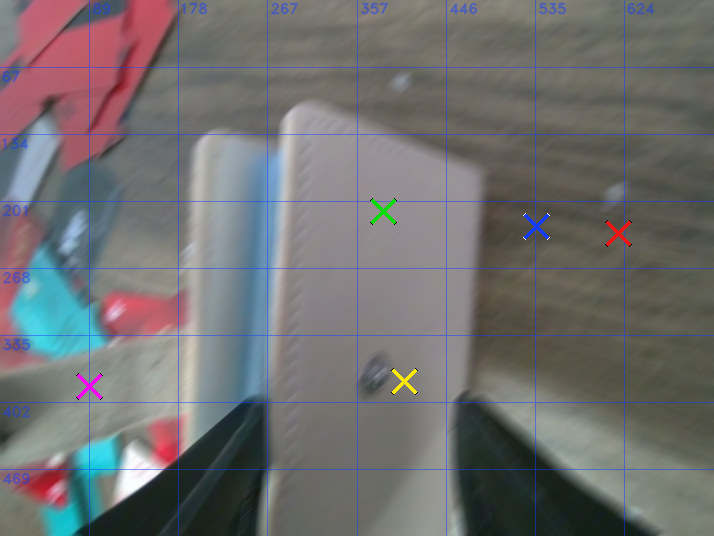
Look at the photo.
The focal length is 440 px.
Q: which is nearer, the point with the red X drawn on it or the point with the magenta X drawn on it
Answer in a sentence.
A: In this photo, of the point with the red X drawn on it and the point with the magenta X drawn on it, the one closer to the camera is the point with the magenta X drawn on it.
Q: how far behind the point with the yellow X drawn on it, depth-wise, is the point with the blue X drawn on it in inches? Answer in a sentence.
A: The distance from the camera to the point with the blue X drawn on it exceeds that to the point with the yellow X drawn on it by 0.8 inches.
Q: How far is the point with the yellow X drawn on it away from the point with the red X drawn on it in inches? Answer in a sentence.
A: The point with the yellow X drawn on it and the point with the red X drawn on it sit about 2.8 inches from each other.
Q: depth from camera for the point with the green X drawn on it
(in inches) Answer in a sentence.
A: The point with the green X drawn on it appears at a camera distance of 3.7 inches.
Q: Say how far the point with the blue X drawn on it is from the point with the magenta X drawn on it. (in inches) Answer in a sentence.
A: As the crow flies, the point with the blue X drawn on it to the point with the magenta X drawn on it is 4.6 inches.
